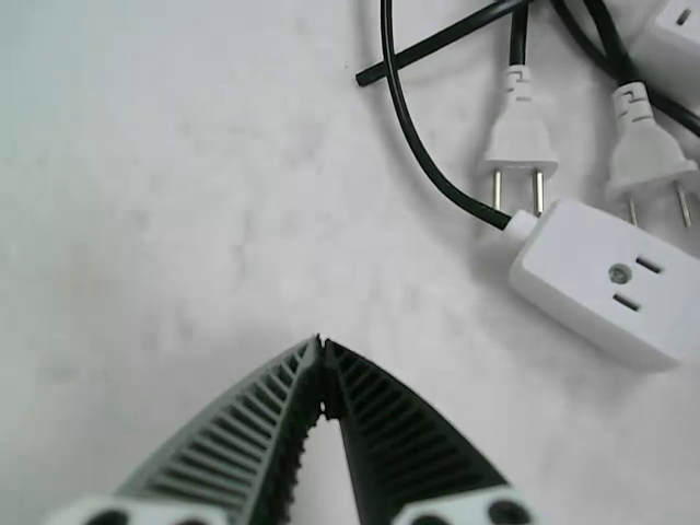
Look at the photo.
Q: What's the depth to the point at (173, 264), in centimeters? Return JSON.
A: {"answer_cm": 15}
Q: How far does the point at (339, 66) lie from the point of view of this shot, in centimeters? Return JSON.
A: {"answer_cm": 16}
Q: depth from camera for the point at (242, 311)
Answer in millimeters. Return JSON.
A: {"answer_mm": 148}
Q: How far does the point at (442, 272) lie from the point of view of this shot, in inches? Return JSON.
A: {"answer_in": 6}
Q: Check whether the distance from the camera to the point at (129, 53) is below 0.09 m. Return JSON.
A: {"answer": false}
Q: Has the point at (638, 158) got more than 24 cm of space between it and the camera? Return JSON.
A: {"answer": false}
